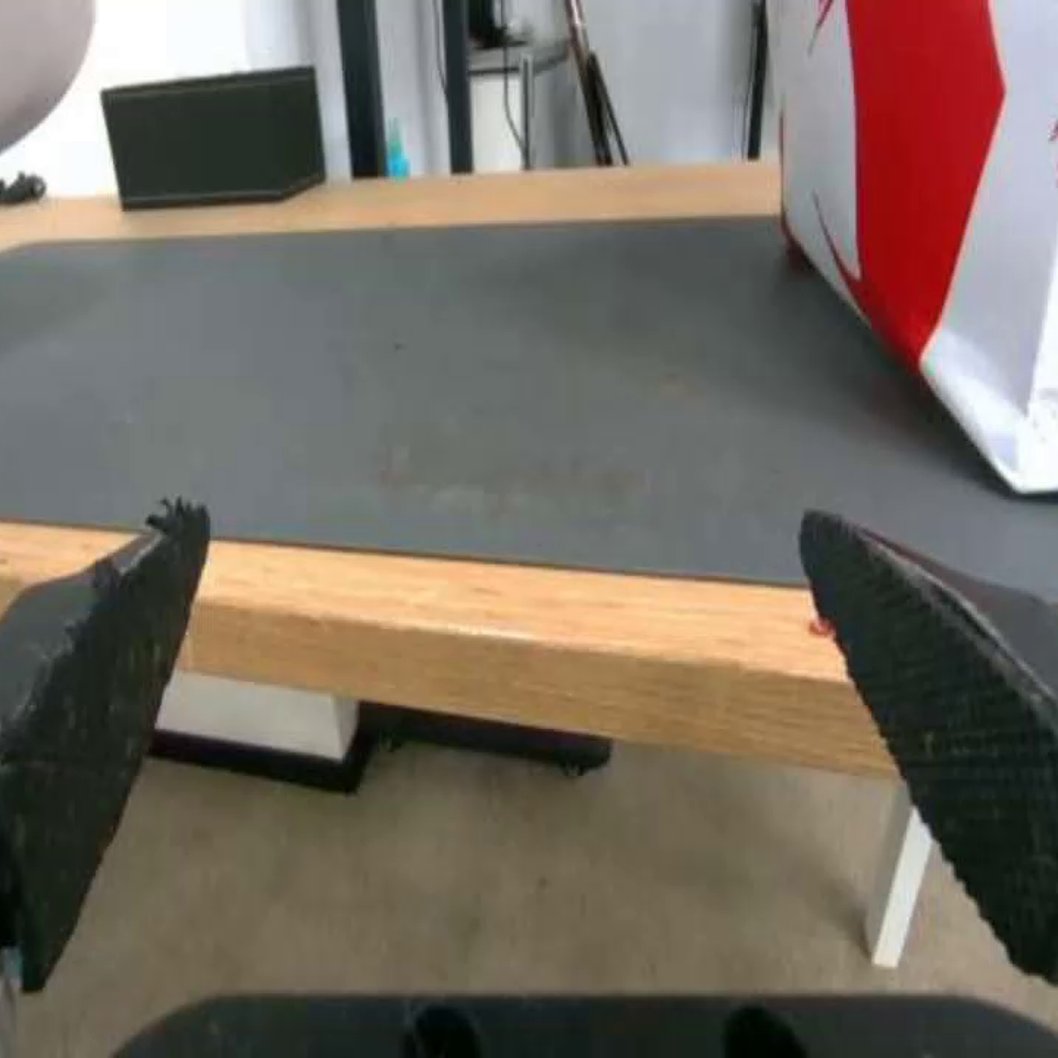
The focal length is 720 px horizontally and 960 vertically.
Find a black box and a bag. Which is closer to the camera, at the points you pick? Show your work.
Black box: at (206, 141), depth: about 74.7 cm
Bag: at (970, 137), depth: about 21.3 cm
Depths: 21.3 < 74.7
Closer to the camera: bag
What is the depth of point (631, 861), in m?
1.125
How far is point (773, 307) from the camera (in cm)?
38.0
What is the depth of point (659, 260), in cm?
47.1
